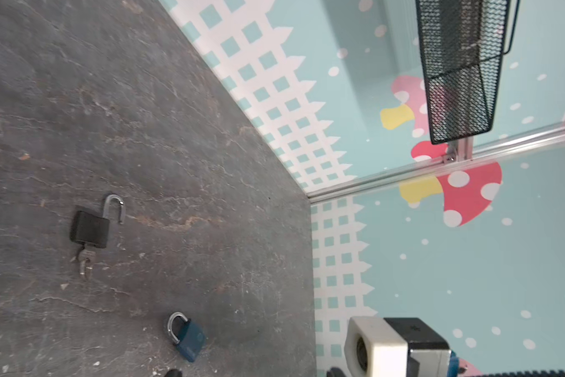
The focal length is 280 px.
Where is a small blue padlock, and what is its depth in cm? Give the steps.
Location: (189, 341)
Edges: (168, 320), (200, 350)
Size in pixels = √((200 − 168)² + (350 − 320)²) = 44 px
Physical size ≈ 5.7 cm
Depth = focal length × physical size ÷ size in pixels = 280 × 5.7 ÷ 44 = 36.3 cm
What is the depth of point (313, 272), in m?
0.887
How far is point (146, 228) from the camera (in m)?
0.345
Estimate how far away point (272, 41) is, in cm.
53.3
